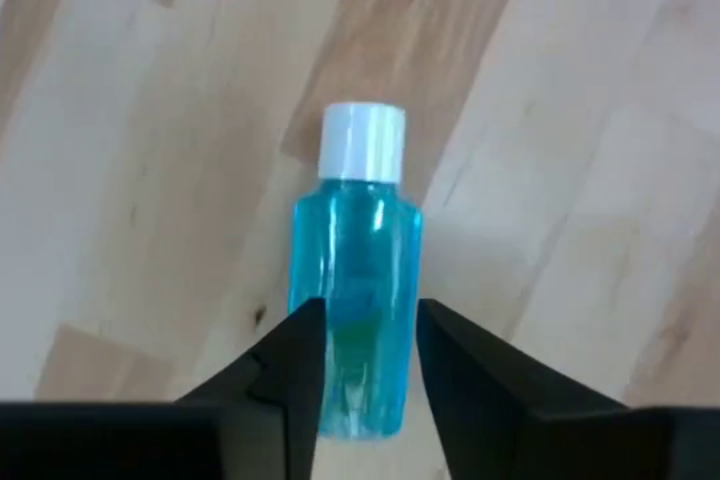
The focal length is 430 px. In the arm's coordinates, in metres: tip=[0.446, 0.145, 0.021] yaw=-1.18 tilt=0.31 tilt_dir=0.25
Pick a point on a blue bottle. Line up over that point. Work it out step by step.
Blue bottle: pixel (358, 320)
Spot straight below the gripper: (371, 313)
Gap right in the image ≈ -0.004 m
Gap up in the image ≈ -0.002 m
Image right, in the arm's axes = (cos(yaw), sin(yaw)) = (cos(-1.18), sin(-1.18)) = (0.381, -0.925)
Image up, in the arm's axes = (-sin(yaw), cos(yaw)) = (0.925, 0.381)
Move = gap right × image right + gap up × image up = -0.004 × (0.381, -0.925) + (-0.002) × (0.925, 0.381) = (-0.003, 0.003) m
New position = tip + move = (0.446, 0.145) + (-0.003, 0.003) = (0.443, 0.148) m
Distance to move = √((-0.003)² + 0.003²) = 0.004 m
Lined up to begin with (within 0.02 m)? 0.004 < 0.02, so yes
